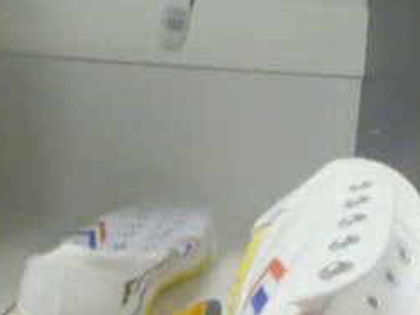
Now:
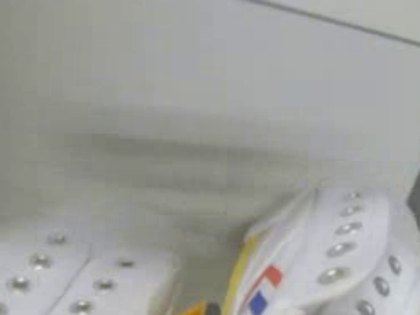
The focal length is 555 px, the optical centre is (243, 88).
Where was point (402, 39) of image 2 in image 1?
[322, 75]
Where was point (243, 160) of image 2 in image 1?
[244, 166]
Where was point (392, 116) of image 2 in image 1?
[329, 123]
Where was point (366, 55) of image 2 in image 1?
[303, 89]
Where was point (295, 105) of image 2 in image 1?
[267, 127]
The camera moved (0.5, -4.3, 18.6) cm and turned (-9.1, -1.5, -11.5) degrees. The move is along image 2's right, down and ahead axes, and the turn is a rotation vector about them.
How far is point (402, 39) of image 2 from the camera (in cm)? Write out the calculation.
Same point in image 1: (322, 75)
Lens distortion: too large to triangulate
Estimated depth ≈ 28.9 cm
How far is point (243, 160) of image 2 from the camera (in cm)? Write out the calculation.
Same point in image 1: (244, 166)
Lens distortion: too large to triangulate
Estimated depth ≈ 30.2 cm
